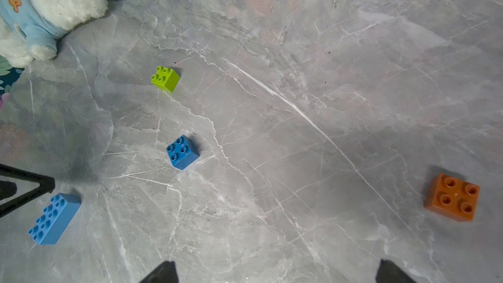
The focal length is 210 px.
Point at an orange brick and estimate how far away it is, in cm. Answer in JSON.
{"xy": [452, 197], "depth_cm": 19.1}
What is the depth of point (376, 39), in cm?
28.6
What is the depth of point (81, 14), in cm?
47.4
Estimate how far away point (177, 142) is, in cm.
28.9
